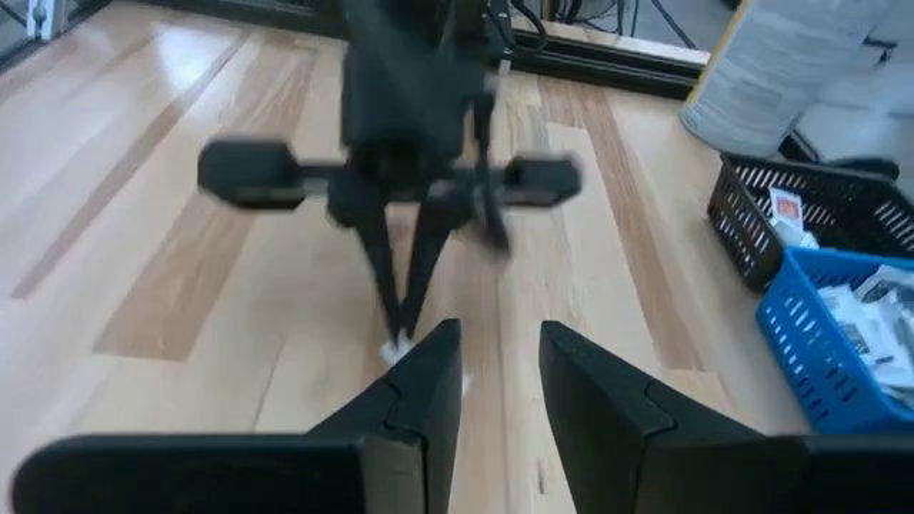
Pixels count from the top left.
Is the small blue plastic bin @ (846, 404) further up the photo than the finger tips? no
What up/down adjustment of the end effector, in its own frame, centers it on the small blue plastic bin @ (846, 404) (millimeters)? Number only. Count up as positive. -101
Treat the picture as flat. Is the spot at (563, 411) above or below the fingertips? below
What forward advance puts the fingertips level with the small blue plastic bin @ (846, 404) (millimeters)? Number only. 103
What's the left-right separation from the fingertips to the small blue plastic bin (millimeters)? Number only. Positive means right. 194
